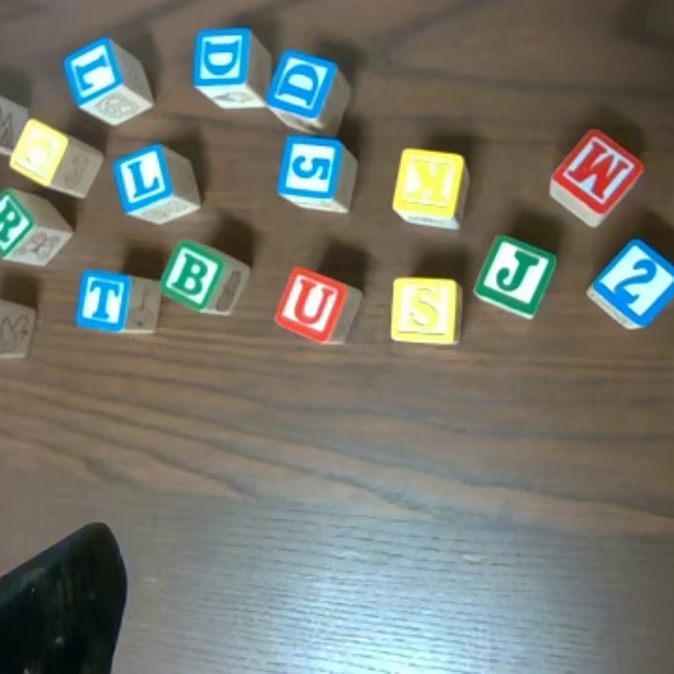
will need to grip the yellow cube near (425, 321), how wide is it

From the image, the width of the yellow cube near (425, 321) is estimated at 3.2 centimetres.

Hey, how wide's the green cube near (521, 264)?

Side to side, the width of the green cube near (521, 264) is about 3.0 centimetres.

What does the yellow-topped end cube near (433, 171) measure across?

The physical width of the yellow-topped end cube near (433, 171) comes out to 3.2 centimetres.

